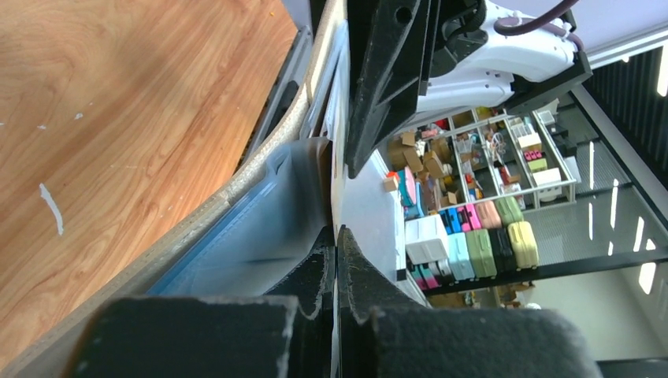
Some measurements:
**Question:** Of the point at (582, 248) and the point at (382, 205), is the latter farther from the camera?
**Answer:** no

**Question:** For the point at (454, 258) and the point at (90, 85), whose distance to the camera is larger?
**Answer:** the point at (454, 258)

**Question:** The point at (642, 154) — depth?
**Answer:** around 4.12 metres

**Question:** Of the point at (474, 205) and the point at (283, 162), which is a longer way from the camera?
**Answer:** the point at (474, 205)

